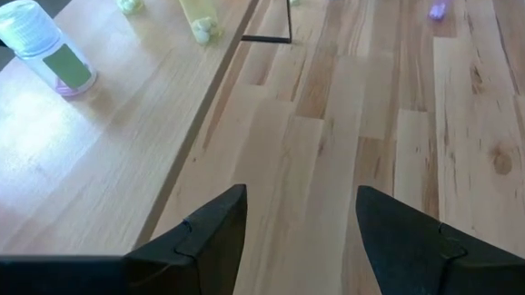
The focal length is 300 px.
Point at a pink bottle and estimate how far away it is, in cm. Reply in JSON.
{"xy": [44, 49], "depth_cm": 19.2}
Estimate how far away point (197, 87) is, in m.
0.22
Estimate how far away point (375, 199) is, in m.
0.09
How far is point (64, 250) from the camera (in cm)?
16.3
